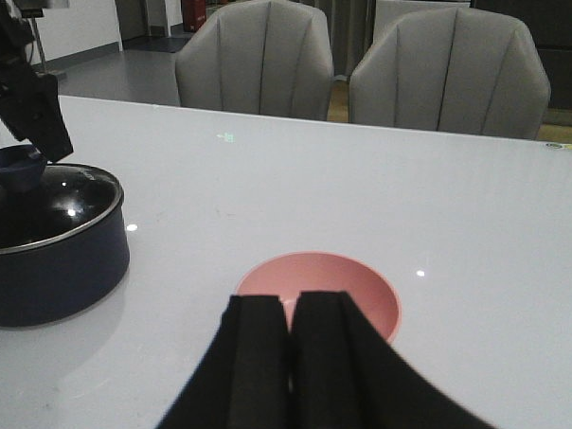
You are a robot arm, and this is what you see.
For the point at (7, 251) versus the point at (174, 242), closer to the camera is the point at (7, 251).
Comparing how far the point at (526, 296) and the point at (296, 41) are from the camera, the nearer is the point at (526, 296).
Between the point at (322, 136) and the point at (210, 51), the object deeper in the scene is the point at (210, 51).
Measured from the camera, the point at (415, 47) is 122.6cm away.
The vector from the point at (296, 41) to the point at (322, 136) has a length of 58.6cm.
